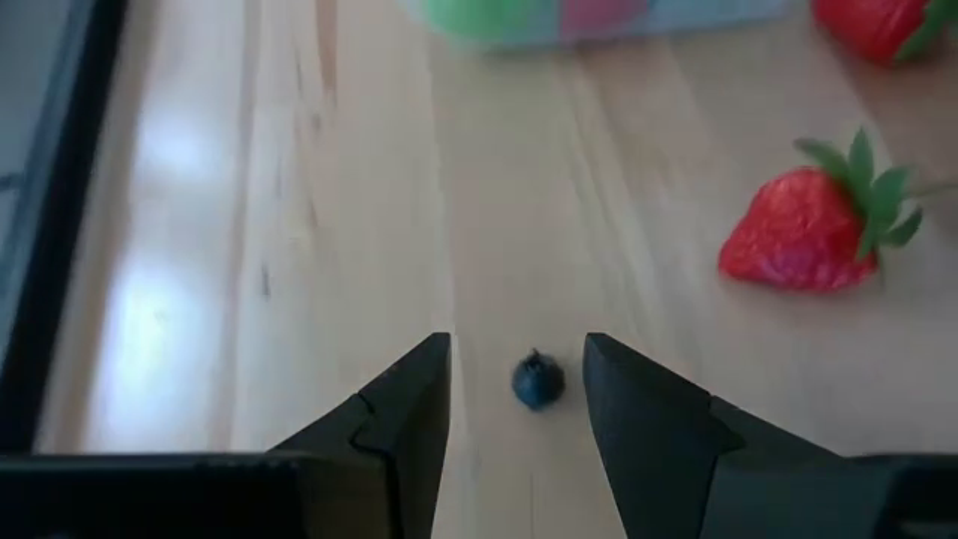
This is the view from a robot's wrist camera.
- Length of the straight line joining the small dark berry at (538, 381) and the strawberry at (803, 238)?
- 76 mm.
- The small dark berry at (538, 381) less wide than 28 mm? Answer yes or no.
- Yes.
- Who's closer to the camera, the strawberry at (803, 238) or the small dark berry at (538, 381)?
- The strawberry.
